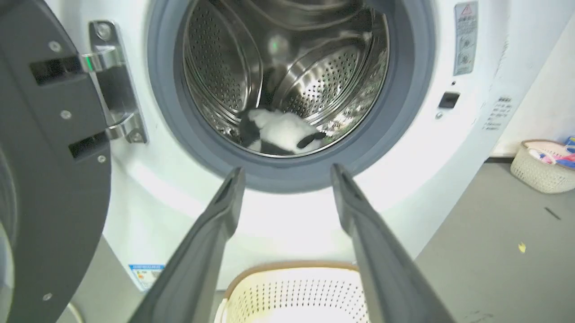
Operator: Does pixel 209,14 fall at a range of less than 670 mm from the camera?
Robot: yes
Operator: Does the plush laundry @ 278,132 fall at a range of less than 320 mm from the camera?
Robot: no
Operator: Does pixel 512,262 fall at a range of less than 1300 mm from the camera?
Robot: yes
